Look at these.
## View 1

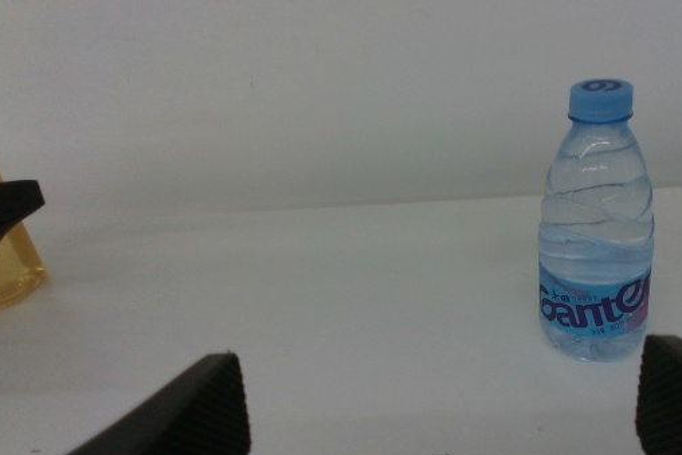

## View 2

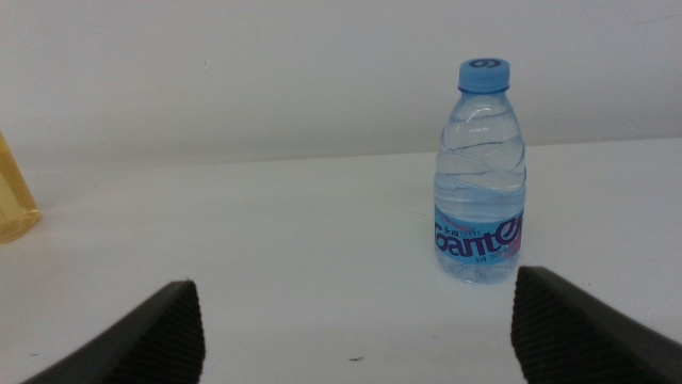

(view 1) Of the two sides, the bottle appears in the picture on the right.
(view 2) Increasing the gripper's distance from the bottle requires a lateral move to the left.
